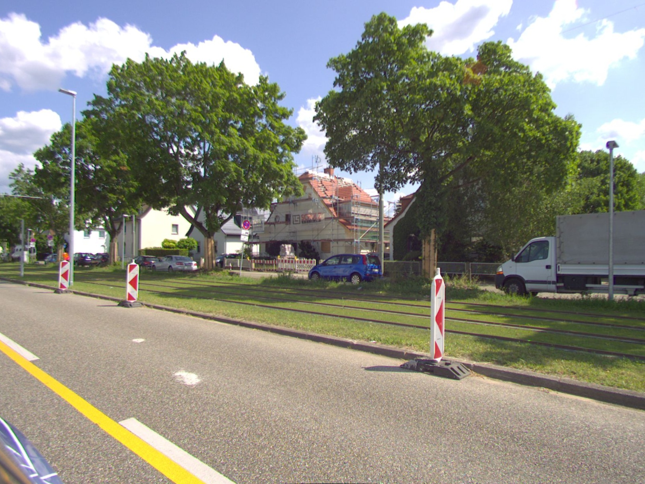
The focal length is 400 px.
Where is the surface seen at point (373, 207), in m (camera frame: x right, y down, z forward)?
(5.24, -3.48, 41.01)

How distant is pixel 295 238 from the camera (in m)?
41.8

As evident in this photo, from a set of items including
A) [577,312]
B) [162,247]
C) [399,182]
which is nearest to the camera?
[577,312]

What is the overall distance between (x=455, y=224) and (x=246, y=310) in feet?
54.0

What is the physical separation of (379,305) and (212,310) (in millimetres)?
4902

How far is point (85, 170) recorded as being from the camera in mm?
35727

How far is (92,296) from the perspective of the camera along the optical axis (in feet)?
47.3

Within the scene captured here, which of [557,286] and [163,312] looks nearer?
[163,312]

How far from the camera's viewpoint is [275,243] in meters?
44.1

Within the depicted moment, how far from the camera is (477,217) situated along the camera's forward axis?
23.6 meters

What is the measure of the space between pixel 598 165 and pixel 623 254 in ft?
105

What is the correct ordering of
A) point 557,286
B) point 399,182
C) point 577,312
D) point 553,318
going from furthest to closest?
point 399,182, point 557,286, point 577,312, point 553,318

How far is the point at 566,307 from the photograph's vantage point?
11.0 m

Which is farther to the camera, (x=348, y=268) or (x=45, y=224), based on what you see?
(x=45, y=224)

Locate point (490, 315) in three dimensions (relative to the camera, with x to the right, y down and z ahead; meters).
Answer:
(4.18, 1.77, 9.86)

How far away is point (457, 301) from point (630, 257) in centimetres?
514

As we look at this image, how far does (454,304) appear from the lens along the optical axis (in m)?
12.1

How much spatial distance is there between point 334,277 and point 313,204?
69.6 feet

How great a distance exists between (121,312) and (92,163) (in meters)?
30.3

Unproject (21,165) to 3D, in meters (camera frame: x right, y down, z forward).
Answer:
(-35.46, -8.77, 48.66)

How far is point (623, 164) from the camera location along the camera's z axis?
124 feet

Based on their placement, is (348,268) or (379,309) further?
(348,268)

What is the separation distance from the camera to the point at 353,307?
11.3 m
